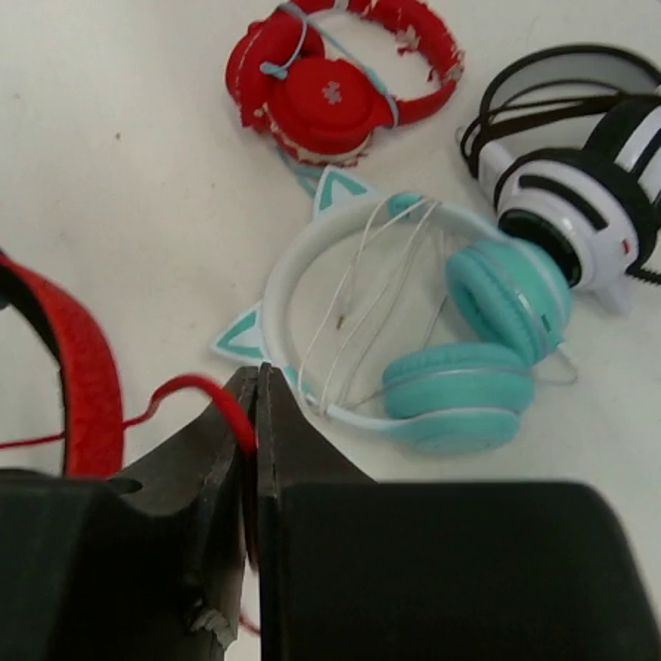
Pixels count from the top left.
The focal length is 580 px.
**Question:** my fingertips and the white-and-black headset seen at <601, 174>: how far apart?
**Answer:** The gap between the jaw tips and the white-and-black headset seen at <601, 174> is about 29.0 cm.

